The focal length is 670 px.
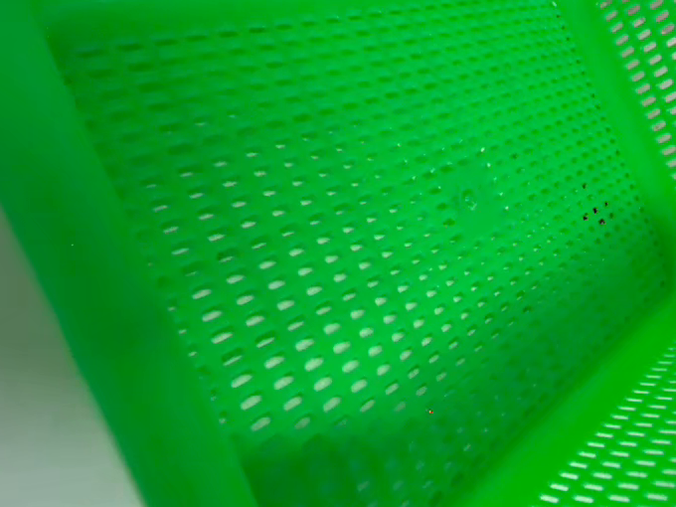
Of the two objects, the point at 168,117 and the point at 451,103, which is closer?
the point at 168,117

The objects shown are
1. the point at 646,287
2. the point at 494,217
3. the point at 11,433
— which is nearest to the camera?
the point at 11,433

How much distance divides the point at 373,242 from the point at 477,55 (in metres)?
0.112

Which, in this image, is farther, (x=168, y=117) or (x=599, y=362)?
(x=599, y=362)

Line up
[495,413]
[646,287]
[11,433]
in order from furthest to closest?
[646,287], [495,413], [11,433]

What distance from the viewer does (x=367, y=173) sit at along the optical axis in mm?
254

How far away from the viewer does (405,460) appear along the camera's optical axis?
22.7 centimetres

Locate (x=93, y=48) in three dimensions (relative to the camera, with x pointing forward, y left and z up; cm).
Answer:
(20.8, 6.9, 5.6)

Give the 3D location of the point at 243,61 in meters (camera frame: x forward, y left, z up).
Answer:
(0.235, 0.030, 0.061)

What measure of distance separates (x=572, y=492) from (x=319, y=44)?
176 millimetres

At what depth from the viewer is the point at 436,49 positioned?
290 mm

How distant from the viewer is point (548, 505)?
0.718ft

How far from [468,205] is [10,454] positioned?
179 millimetres

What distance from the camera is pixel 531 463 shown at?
9.61 inches

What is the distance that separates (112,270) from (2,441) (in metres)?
0.094

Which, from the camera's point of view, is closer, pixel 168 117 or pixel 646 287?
pixel 168 117

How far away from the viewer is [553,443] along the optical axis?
25.1 cm

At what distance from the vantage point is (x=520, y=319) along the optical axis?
10.75 inches

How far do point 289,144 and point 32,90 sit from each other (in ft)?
0.451

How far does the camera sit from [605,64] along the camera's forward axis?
0.348 meters

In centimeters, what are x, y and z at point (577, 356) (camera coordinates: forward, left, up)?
(28.3, -10.6, -4.2)

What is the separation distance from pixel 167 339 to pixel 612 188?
29.0 centimetres

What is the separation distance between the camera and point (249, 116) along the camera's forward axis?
23.2 centimetres
